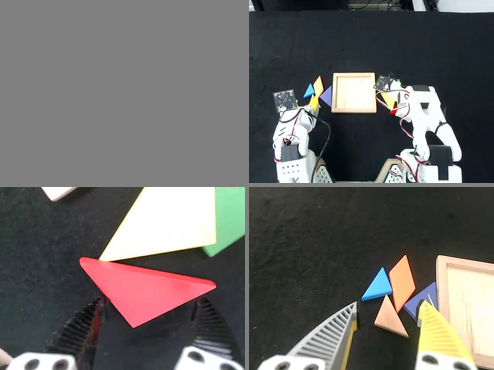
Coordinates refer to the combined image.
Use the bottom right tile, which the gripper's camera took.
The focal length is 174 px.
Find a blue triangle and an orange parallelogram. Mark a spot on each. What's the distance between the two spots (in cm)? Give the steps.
Blue triangle: pixel (378, 287), depth ≈ 18.7 cm
Orange parallelogram: pixel (402, 282), depth ≈ 19.1 cm
Offset across the image ≈ 2.7 cm
Depth offset = 19.1 - 18.7 = 0.4 cm
Straight-line distance = √(offset across the image² + depth offset²) = √(2.7² + 0.4²) = 2.7 cm
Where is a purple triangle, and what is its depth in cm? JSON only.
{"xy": [424, 293], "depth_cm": 18.6}
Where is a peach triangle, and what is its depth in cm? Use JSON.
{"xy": [389, 318], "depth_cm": 17.2}
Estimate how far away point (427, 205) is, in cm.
27.1
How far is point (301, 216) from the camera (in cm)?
25.2
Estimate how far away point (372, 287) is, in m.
0.187
